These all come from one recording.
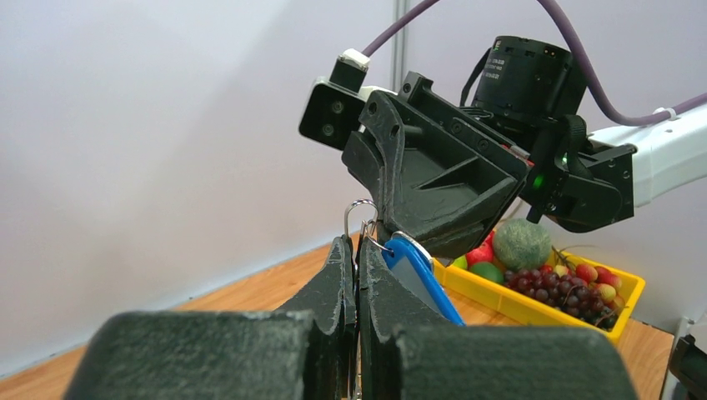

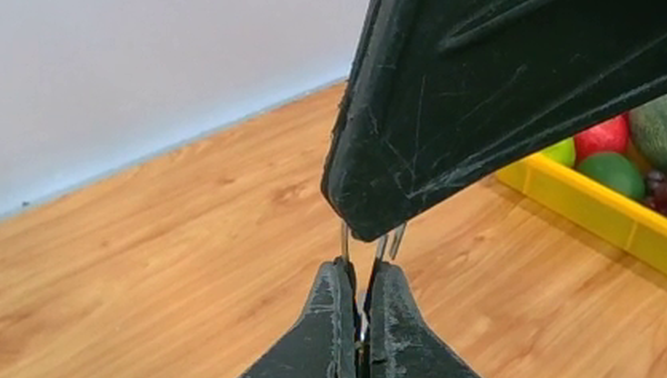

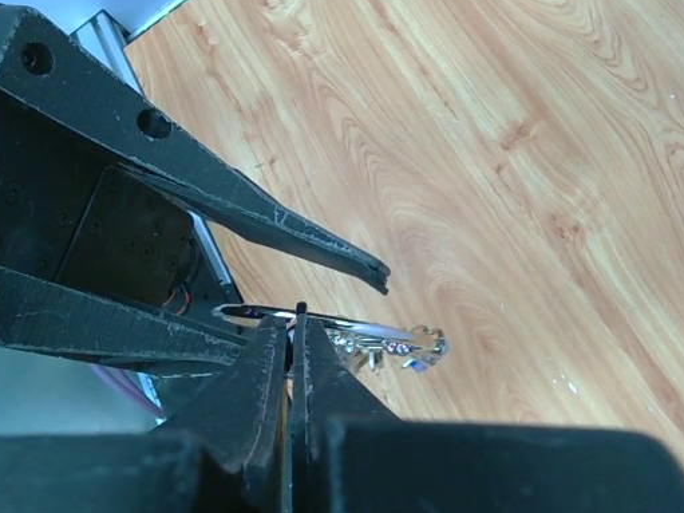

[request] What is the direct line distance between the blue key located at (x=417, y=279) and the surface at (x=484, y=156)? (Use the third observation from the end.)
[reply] 97 millimetres
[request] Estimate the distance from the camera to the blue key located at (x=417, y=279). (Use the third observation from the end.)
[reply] 116 millimetres
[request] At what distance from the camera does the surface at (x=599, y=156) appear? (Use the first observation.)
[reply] 267 millimetres
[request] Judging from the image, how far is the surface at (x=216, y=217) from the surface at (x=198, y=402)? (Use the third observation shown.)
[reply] 91 millimetres
